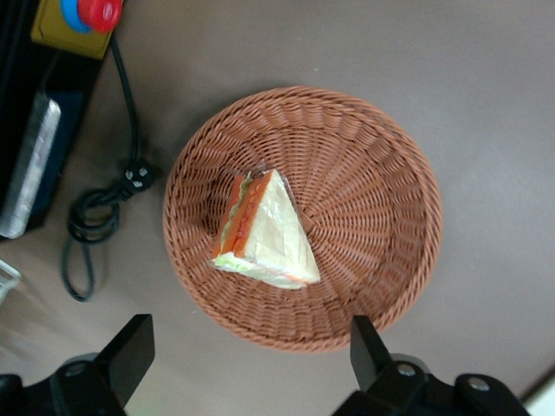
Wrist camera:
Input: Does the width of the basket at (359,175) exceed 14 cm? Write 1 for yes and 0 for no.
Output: 1
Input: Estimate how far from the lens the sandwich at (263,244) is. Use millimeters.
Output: Its depth is about 301 mm.
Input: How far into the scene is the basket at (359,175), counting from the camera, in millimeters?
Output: Around 372 mm.
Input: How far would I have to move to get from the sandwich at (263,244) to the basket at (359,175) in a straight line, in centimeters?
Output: Roughly 14.3 cm.
